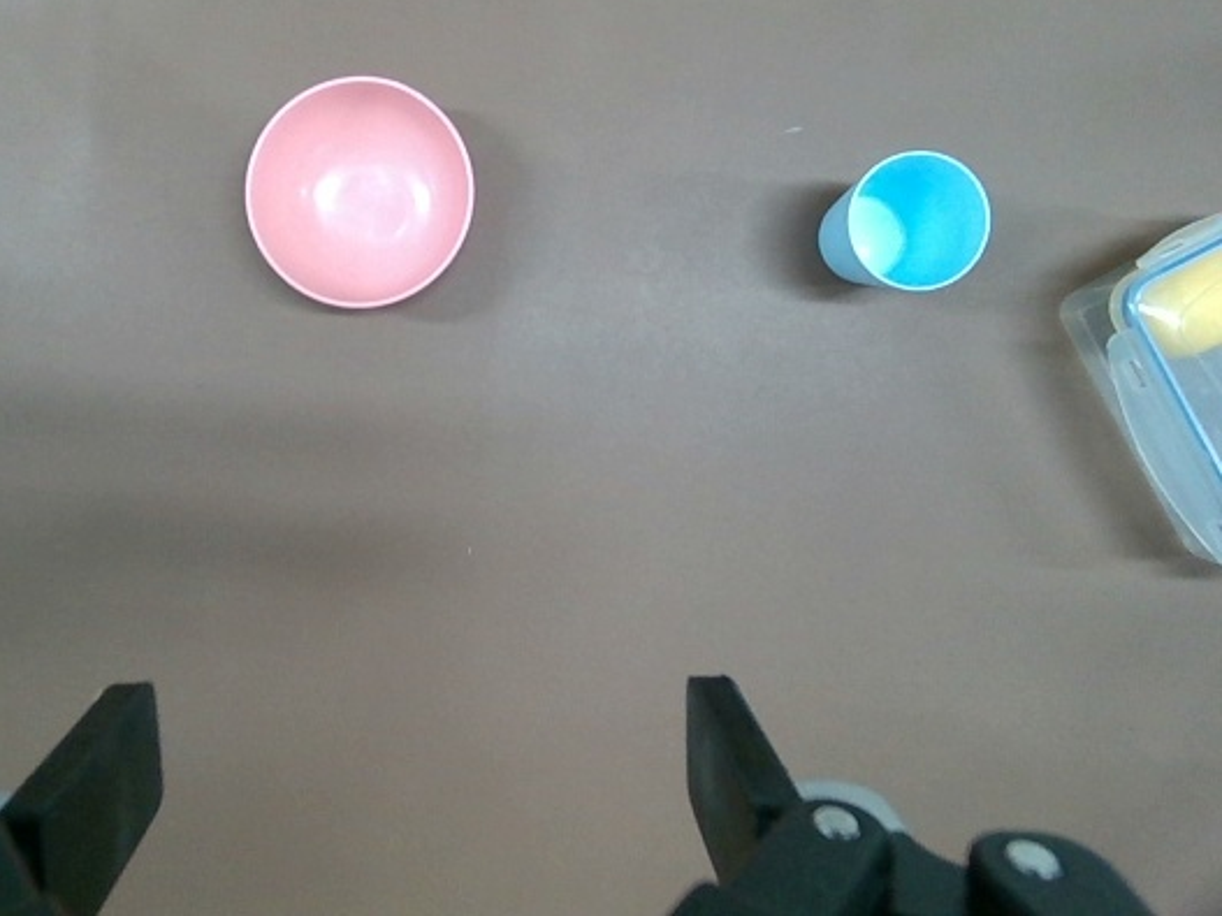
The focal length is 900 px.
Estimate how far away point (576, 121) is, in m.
0.57
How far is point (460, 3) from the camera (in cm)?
56.9
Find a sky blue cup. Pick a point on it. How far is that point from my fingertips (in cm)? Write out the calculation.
Where the fingertips would meet: at (426, 689), depth ≈ 16.4 cm
Sky blue cup: at (910, 230), depth ≈ 54.7 cm
Ahead = object depth - fingertip depth = 54.7 - 16.4 = 38.3 cm
Right of the fingertips ≈ 27.1 cm
Down from the fingertips ≈ -14.1 cm
Distance = sqrt(ahead^2 + right^2 + down^2) = sqrt(38.3^2 + 27.1^2 + (-14.1)^2) = 49.0 cm
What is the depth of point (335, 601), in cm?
57.7
